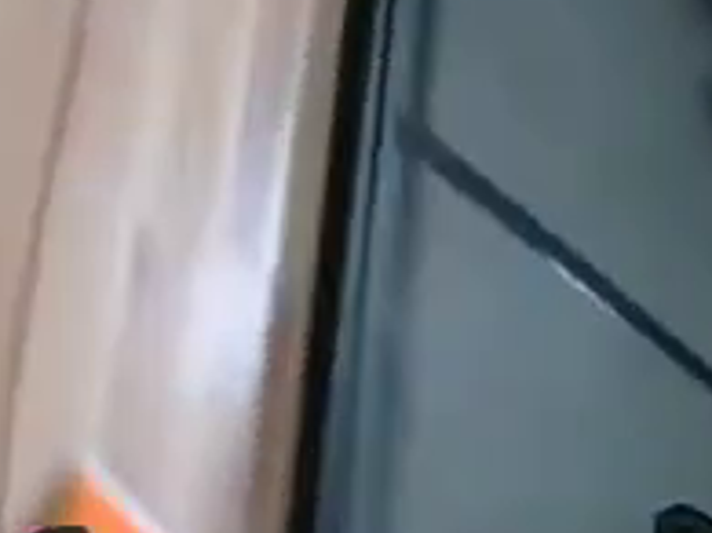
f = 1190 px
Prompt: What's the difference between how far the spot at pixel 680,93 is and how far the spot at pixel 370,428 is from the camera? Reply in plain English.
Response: The distance from the camera to the spot at pixel 680,93 exceeds that to the spot at pixel 370,428 by 261.4 centimeters.

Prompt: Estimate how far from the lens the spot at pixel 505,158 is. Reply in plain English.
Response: The camera is separated from the spot at pixel 505,158 by 239.5 centimeters.

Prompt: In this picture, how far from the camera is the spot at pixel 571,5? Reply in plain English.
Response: The depth at the spot at pixel 571,5 is 270.2 centimeters.

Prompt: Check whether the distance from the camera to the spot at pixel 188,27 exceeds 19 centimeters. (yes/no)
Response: yes

